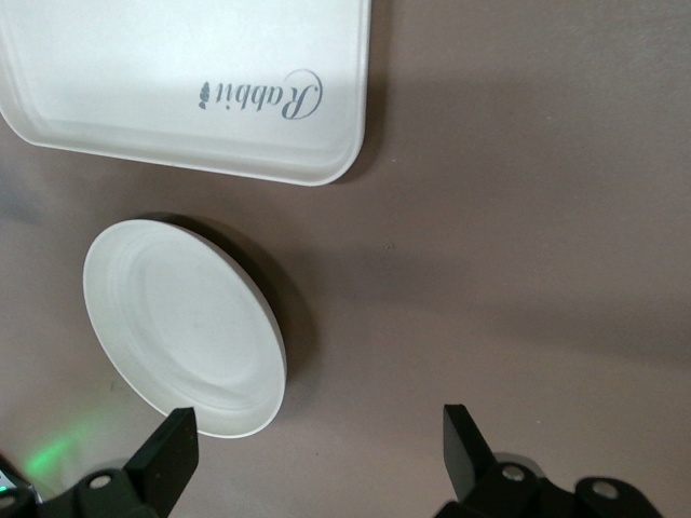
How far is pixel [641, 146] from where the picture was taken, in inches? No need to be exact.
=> Approximately 7 inches.
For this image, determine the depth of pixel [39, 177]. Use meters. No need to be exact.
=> It's roughly 0.36 meters from the lens.
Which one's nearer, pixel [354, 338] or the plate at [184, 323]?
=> Pixel [354, 338] is the nearer one.
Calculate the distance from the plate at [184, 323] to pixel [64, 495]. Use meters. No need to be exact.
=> 0.27 meters
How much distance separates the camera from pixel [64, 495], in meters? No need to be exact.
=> It's 0.10 meters away.
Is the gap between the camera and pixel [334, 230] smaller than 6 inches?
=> Nope.
